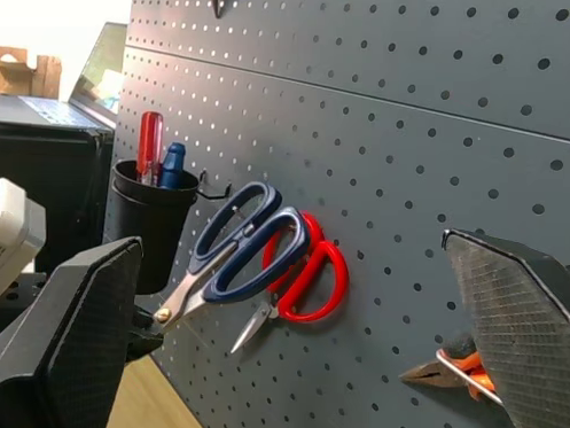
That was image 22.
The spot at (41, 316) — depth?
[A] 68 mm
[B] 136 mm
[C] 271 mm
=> [A]
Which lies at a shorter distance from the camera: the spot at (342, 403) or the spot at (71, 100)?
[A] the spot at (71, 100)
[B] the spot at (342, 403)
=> [B]
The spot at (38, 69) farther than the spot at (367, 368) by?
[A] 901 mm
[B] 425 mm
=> [A]
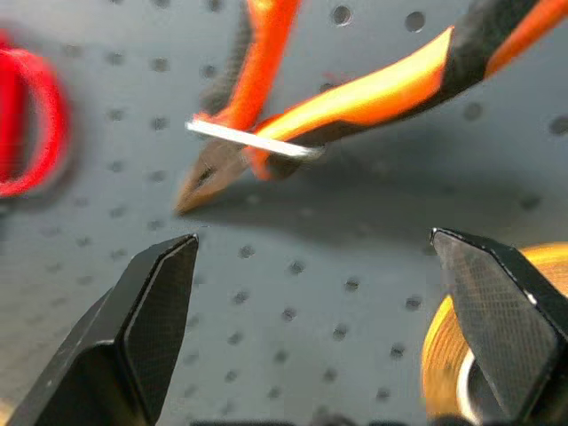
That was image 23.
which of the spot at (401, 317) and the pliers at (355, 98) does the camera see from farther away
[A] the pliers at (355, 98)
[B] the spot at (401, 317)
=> [B]
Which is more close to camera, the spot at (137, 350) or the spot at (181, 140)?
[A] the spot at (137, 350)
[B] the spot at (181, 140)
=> [A]
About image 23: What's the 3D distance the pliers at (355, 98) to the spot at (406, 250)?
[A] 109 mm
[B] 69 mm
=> [B]
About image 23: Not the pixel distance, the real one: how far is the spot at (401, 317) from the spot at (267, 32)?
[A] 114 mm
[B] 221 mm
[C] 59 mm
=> [A]
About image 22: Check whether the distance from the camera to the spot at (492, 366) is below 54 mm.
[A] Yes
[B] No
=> [B]
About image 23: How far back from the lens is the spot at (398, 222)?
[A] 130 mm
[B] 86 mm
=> [A]
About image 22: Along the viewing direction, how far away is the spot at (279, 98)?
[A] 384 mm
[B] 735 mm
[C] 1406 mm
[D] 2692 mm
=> [A]
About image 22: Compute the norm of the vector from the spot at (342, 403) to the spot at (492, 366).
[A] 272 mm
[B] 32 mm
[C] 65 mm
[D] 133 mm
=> [A]
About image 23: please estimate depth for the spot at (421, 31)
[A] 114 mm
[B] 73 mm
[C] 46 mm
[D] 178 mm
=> [A]
